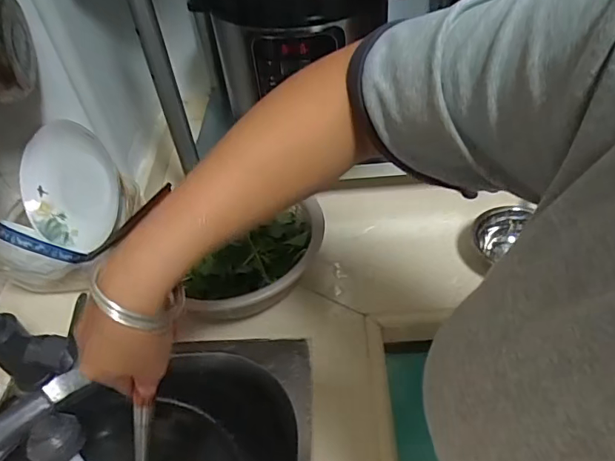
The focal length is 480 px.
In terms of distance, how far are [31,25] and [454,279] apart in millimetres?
709

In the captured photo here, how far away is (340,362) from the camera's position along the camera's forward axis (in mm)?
618

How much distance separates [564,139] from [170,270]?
246 mm

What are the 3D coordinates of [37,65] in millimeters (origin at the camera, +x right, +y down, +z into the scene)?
(-403, -246, 714)

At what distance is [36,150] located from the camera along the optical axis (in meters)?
0.78

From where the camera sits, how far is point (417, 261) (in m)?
0.74

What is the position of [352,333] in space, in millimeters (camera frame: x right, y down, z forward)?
(61, 140, 648)

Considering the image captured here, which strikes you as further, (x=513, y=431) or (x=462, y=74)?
(x=462, y=74)

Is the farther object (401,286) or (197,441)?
(401,286)

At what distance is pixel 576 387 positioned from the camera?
0.20 metres

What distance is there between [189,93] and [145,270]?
87.7 cm

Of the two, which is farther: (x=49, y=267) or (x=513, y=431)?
(x=49, y=267)

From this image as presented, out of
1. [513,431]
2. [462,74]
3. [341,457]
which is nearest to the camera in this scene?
[513,431]

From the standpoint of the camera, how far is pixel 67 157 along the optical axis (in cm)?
76.4

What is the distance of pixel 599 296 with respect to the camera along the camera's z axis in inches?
7.55

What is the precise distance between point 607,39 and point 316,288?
552mm

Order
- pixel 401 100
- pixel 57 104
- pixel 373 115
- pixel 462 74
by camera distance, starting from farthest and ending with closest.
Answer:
pixel 57 104 > pixel 373 115 > pixel 401 100 > pixel 462 74

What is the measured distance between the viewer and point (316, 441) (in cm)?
54.3

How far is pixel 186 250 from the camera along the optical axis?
32.1 centimetres

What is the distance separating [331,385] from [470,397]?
37.7 centimetres

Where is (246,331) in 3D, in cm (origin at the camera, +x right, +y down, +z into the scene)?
(-8.4, 13.9, 65.6)

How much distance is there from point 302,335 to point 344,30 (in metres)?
0.43

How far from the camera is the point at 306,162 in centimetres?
31.7
